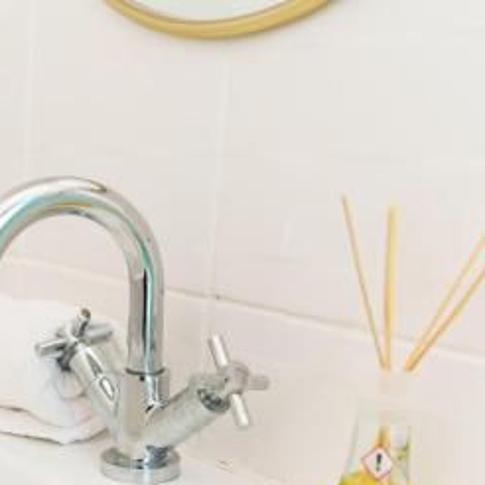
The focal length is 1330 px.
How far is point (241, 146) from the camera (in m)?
0.830
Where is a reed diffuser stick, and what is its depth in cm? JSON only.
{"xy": [361, 278], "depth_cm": 75.7}
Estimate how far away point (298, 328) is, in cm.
80.5
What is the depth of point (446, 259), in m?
0.725
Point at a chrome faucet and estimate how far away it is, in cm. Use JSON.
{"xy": [93, 344], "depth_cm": 86.0}
